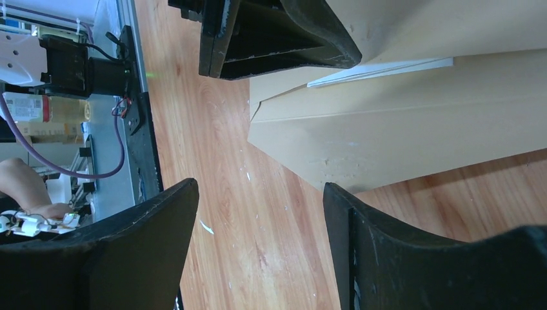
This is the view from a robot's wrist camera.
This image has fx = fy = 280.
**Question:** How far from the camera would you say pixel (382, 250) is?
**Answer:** 69 mm

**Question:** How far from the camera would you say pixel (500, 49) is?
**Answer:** 124 mm

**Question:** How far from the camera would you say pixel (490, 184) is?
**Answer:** 128 mm

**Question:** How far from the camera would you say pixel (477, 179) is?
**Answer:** 132 mm

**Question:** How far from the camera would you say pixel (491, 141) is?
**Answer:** 127 mm

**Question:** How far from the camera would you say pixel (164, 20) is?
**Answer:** 401 mm

